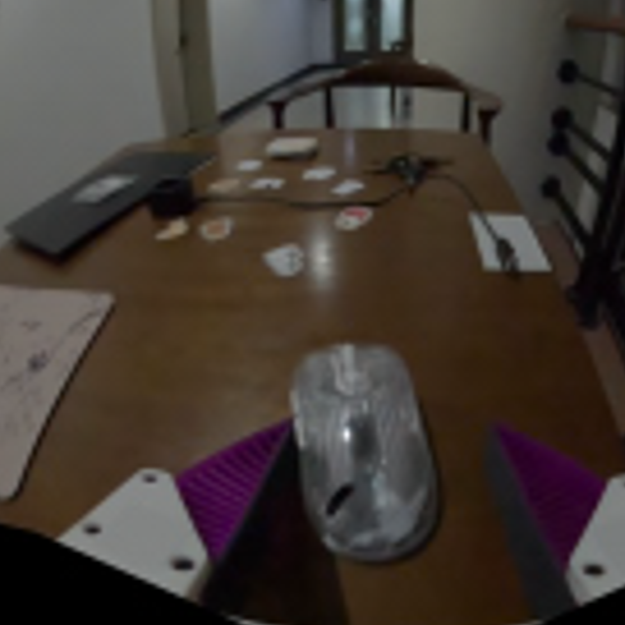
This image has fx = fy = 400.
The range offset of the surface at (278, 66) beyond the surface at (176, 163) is 4178 mm.
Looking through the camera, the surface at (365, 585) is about 147 mm away.
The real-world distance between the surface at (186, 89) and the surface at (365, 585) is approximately 4064 mm.
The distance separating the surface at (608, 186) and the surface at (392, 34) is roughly 6190 mm.
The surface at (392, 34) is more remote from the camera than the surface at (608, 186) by 4529 mm.
